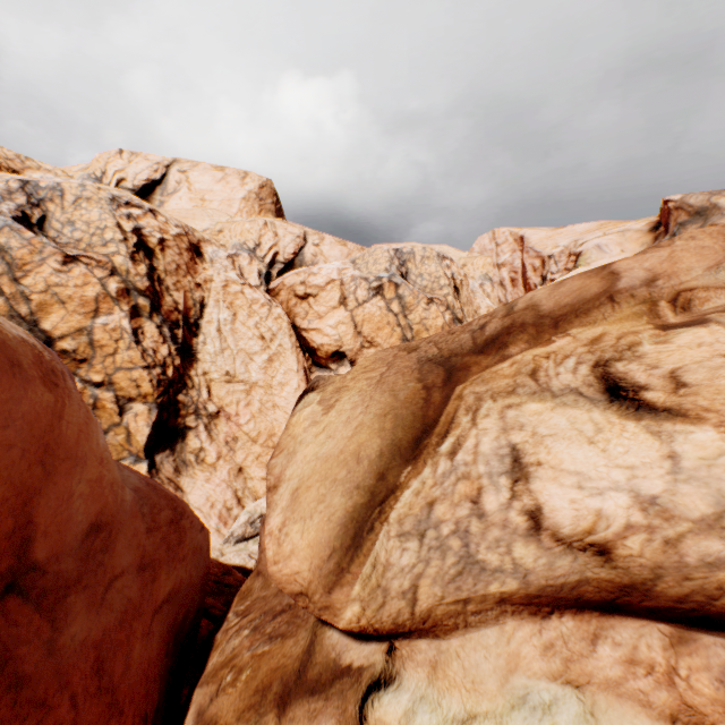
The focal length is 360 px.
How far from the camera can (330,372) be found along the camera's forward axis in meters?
33.6

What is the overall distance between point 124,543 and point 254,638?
2600 millimetres

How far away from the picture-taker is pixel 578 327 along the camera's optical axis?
20.9 feet

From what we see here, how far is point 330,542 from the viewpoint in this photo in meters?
4.16

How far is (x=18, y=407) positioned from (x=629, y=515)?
6.08 m

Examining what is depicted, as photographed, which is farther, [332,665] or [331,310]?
[331,310]

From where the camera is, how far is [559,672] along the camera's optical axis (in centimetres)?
354

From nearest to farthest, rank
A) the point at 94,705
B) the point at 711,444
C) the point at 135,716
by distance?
the point at 711,444 < the point at 94,705 < the point at 135,716

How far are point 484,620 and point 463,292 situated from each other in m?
40.4

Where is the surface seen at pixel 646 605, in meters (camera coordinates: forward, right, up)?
(3.06, 2.39, -2.05)

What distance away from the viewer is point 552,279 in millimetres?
40031

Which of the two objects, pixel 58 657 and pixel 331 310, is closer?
pixel 58 657

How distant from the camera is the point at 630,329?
19.6 feet

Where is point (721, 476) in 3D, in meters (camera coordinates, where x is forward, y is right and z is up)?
(2.74, 2.71, -0.86)

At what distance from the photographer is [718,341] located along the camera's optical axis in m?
4.50

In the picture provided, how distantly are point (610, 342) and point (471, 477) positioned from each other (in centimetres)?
359

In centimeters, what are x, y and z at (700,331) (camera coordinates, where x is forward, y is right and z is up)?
(485, 452, 42)

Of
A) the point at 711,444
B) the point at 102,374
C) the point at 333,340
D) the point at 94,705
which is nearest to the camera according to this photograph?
the point at 711,444

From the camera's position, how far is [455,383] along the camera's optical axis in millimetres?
6195

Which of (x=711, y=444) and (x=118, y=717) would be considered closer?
(x=711, y=444)

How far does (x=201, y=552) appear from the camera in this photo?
8289mm

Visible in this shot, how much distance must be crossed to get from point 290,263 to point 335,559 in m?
36.5

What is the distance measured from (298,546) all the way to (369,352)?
30439 mm
